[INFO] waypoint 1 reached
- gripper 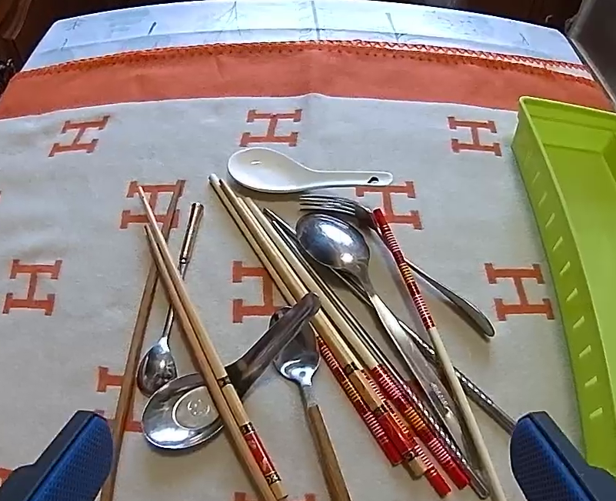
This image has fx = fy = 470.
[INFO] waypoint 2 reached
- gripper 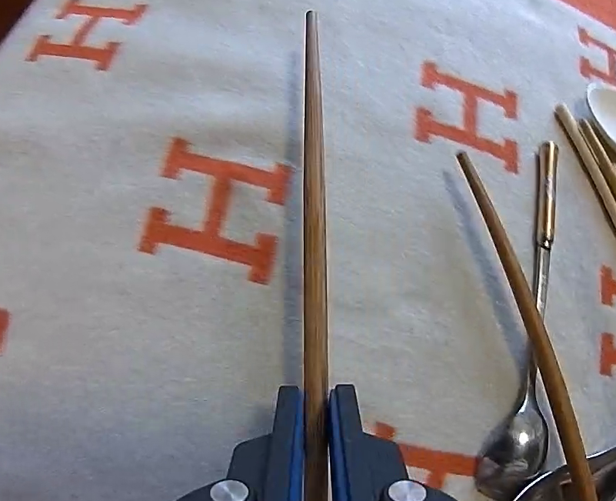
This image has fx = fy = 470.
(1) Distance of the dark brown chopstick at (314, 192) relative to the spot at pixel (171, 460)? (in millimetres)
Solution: 98 millimeters
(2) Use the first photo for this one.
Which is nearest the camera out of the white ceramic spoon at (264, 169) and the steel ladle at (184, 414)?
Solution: the steel ladle
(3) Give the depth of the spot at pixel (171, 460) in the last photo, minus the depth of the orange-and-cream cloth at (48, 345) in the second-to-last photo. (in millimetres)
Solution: -148 millimeters
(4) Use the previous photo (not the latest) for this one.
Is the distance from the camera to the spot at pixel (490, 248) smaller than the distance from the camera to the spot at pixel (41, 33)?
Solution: yep
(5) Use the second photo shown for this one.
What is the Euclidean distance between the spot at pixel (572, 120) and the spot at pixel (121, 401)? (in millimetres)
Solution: 213 millimeters
